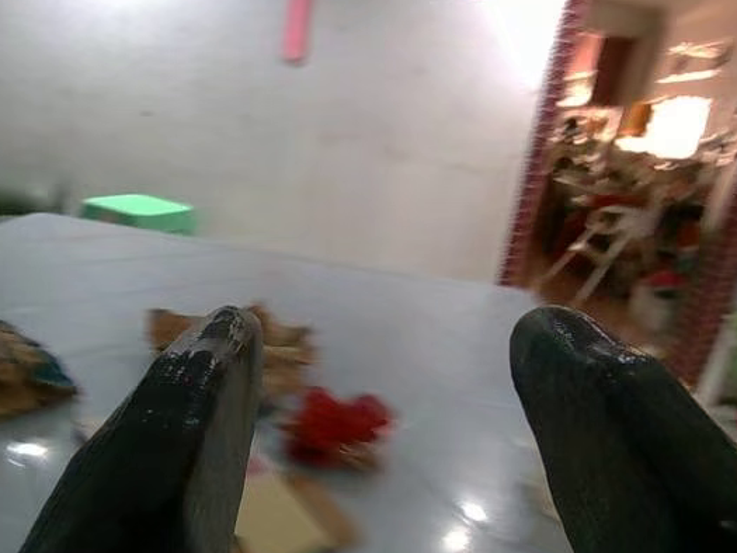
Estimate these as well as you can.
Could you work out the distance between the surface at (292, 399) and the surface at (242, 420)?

14.1in

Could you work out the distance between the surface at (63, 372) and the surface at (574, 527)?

15.6in

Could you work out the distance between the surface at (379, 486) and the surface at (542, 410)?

11.3in

